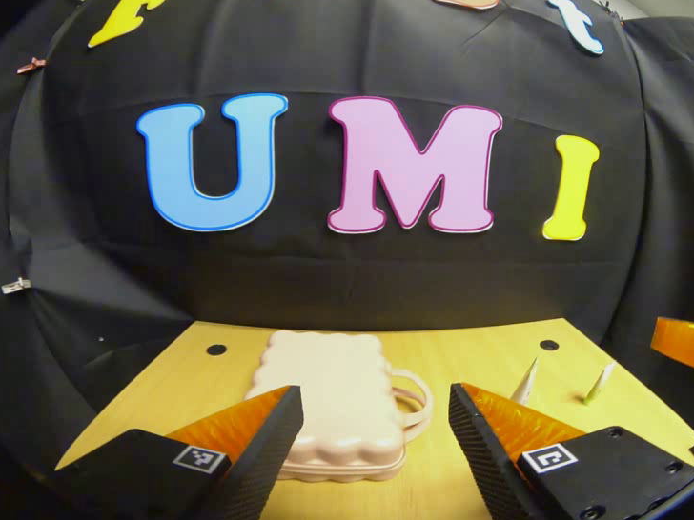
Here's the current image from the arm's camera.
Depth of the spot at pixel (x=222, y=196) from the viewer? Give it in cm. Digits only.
57.2
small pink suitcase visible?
yes
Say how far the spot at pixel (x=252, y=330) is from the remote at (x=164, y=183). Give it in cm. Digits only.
not found
